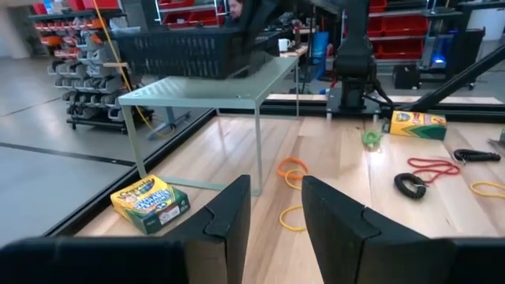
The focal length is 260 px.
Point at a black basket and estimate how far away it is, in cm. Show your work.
Position in the image: (199, 52)
Edge pixels: (190, 30), (190, 76)
Size in pixels = 76 - 30 = 46 px
Physical size ≈ 5.3 cm
Depth = focal length × physical size / size in pixels = 260 × 5.3 / 46 = 30.0 cm
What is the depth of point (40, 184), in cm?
201.7
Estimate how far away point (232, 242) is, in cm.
6.7
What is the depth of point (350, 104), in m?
0.62
